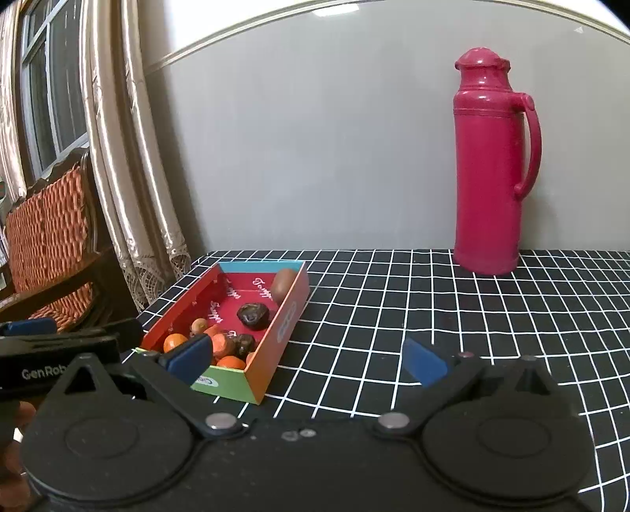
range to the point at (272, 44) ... 50 centimetres.
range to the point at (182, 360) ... 10 centimetres.
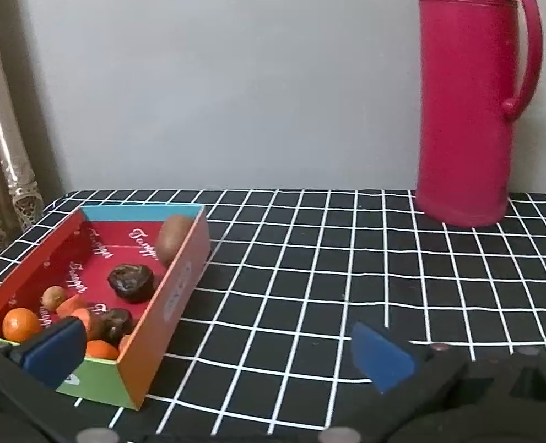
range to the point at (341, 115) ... 58 centimetres.
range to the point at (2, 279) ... 44 centimetres.
